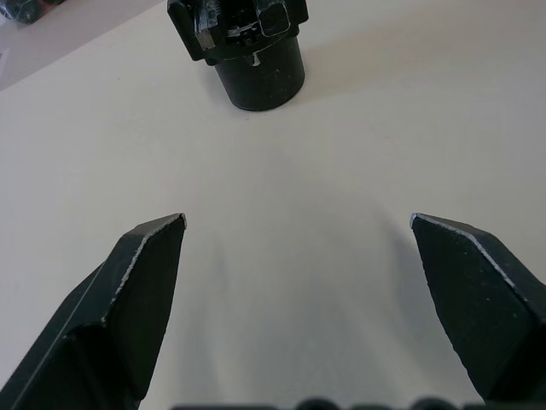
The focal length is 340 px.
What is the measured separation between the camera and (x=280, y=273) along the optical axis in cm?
13.4

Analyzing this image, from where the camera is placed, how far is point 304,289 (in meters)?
0.13

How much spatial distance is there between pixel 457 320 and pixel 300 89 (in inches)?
6.09

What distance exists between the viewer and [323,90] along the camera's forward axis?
0.19m

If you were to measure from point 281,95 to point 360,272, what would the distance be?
11.1 centimetres

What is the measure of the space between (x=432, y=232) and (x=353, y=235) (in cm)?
4.6

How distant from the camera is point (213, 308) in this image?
0.13 meters

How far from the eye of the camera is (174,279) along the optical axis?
92mm

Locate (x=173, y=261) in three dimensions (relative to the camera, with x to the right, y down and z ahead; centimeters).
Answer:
(-2.7, 1.6, 9.2)

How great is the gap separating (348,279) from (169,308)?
6.7 centimetres

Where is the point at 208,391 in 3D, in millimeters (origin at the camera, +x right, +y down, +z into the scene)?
(-23, 66, 118)

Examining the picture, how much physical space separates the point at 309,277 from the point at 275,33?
10.8 centimetres

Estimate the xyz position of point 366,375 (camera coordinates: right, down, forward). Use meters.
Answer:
(0.030, 0.055, 0.107)

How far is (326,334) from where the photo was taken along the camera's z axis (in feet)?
0.39

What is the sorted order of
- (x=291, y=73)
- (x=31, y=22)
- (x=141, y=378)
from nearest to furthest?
(x=141, y=378), (x=291, y=73), (x=31, y=22)

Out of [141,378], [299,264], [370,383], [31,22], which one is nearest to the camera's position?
[141,378]

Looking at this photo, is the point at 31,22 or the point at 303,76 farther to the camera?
the point at 31,22

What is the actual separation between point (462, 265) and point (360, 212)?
6.4 centimetres

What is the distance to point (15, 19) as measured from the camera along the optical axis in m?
0.36

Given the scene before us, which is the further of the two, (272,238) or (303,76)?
(303,76)

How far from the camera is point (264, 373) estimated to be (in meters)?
0.12

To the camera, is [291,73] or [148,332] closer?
[148,332]

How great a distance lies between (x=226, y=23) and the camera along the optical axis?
6.12 inches
